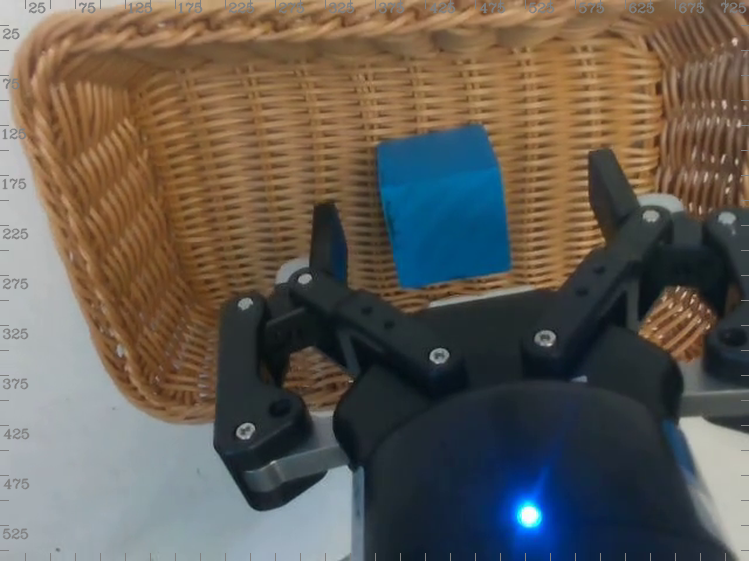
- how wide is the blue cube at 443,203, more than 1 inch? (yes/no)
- yes
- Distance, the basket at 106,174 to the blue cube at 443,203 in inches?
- about 5.7 inches
